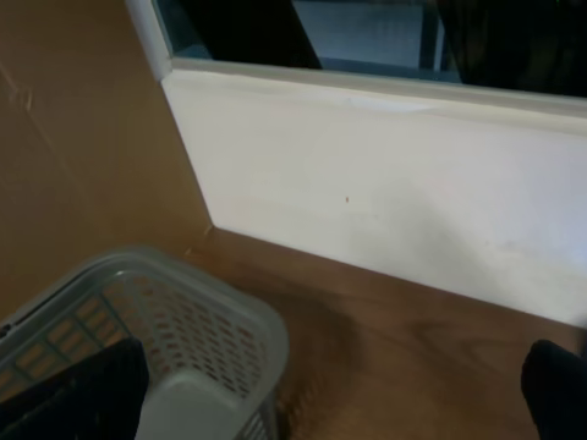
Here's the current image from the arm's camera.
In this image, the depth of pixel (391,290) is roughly 0.758 metres.
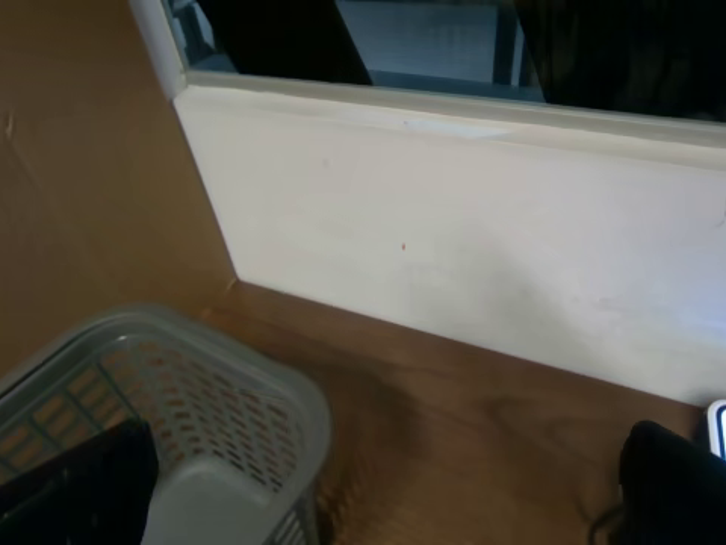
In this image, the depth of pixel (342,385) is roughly 0.753 metres.
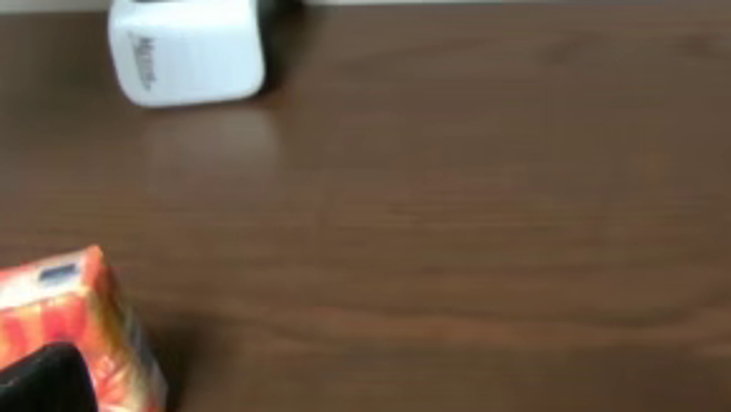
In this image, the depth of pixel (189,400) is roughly 0.333 metres.
